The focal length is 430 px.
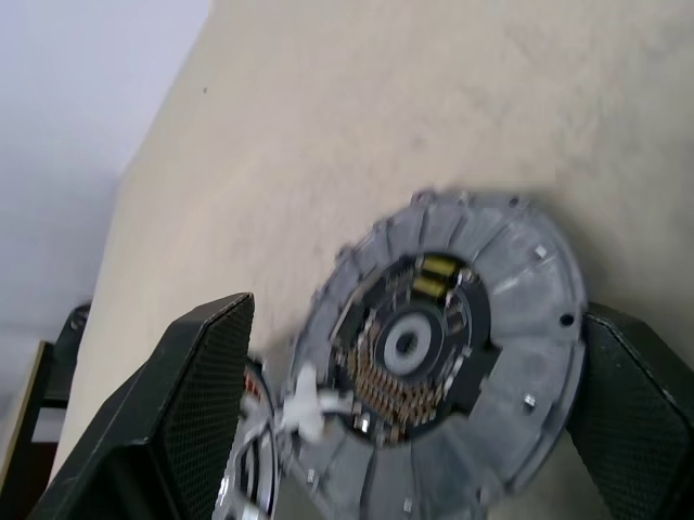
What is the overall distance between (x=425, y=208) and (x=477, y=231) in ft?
0.063

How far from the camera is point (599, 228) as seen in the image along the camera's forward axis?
107 mm

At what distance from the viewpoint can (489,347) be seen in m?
0.093

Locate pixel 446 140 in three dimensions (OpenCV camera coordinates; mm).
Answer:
(38, -43, 155)

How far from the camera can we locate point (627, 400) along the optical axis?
0.229ft

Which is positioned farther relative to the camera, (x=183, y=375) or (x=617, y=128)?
(x=617, y=128)

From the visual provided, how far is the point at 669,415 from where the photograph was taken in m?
0.061

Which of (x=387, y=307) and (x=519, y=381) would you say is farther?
(x=387, y=307)

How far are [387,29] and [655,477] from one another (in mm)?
203

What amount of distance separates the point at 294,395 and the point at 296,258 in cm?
9.2

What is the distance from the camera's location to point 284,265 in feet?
0.721

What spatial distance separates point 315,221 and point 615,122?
0.430ft

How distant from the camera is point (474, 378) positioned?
0.300 feet

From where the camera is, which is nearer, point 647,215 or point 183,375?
point 183,375

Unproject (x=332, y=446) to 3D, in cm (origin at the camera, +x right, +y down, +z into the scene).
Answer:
(-0.2, 4.9, 11.1)

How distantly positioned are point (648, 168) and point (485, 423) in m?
0.072

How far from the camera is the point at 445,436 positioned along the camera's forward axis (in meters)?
0.089

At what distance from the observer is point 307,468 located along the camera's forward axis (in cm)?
11.3

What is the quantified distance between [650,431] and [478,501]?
3.3 cm

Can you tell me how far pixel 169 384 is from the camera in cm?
6.3

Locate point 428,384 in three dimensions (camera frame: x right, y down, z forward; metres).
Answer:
(0.021, 0.029, 0.101)
